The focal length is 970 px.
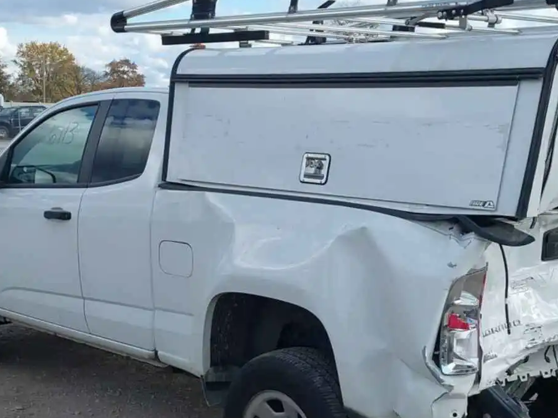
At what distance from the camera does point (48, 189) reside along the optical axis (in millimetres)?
6005

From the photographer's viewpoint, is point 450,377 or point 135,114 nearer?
point 450,377

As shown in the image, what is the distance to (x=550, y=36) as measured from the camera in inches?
144

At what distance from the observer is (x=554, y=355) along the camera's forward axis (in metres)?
4.50

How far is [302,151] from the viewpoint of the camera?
4424mm

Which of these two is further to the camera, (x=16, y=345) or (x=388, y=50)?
(x=16, y=345)

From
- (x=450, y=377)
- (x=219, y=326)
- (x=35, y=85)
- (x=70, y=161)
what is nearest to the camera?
(x=450, y=377)

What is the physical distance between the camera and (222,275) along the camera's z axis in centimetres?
455

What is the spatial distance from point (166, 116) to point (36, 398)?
2293mm

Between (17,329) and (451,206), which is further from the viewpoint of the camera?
(17,329)

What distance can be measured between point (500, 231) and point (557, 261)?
2.20 ft

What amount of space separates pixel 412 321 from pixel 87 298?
2.55 metres

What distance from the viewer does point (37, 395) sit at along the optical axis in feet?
21.0

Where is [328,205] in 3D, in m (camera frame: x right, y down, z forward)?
(0.22, -0.02, 4.23)

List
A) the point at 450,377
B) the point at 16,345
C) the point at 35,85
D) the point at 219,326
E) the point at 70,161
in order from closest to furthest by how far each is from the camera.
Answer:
1. the point at 450,377
2. the point at 219,326
3. the point at 70,161
4. the point at 16,345
5. the point at 35,85

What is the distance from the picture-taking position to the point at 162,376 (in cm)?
679

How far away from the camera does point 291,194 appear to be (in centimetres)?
443

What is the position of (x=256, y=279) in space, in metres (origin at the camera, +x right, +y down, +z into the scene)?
(-0.10, 0.32, 4.37)

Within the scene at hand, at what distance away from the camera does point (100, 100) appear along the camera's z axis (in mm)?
5815

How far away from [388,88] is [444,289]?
93 centimetres

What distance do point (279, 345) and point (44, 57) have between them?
78.0 metres

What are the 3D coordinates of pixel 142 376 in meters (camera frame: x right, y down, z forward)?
(-0.96, 1.18, 6.81)

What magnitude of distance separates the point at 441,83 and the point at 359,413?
4.55ft
